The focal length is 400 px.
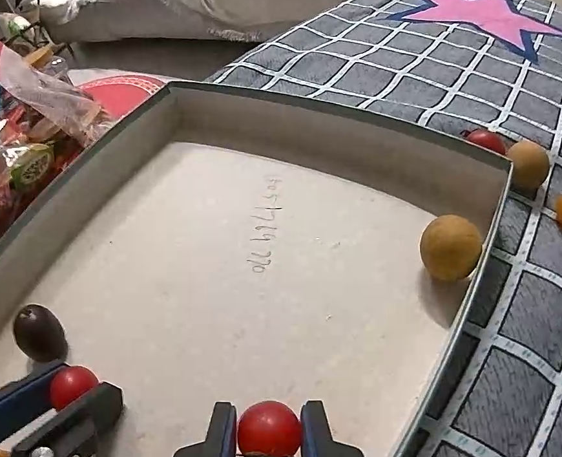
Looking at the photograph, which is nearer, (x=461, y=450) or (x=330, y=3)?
(x=461, y=450)

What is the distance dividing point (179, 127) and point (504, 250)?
0.683 ft

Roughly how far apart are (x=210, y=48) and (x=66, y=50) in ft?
5.476

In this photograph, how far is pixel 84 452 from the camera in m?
0.104

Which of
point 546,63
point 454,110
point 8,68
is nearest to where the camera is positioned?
point 454,110

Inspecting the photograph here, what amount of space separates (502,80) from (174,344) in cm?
29.0

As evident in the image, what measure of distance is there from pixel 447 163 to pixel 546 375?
0.331 feet

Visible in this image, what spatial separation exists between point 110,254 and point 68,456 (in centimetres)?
11.8

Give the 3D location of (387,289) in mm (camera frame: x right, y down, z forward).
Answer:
(44, 24, 157)

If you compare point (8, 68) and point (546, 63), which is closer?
point (546, 63)

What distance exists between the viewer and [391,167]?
18.8 centimetres

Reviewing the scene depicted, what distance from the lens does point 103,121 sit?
23.90 inches

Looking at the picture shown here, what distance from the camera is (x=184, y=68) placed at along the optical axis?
1.540m

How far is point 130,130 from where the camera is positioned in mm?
232

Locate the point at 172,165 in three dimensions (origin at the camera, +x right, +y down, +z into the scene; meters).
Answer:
(-0.065, -0.040, 0.235)

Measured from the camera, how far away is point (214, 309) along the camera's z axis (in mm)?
164

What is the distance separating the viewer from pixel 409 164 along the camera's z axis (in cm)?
18.2

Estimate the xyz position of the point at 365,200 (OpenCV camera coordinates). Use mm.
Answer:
(41, -15, 190)

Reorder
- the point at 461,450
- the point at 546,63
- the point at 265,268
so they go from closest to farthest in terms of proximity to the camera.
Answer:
the point at 461,450 < the point at 265,268 < the point at 546,63

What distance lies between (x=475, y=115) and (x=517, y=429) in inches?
7.49

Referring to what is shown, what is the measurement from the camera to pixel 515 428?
4.46 inches

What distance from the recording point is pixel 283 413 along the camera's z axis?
0.105 meters

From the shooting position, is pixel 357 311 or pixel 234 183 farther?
pixel 234 183
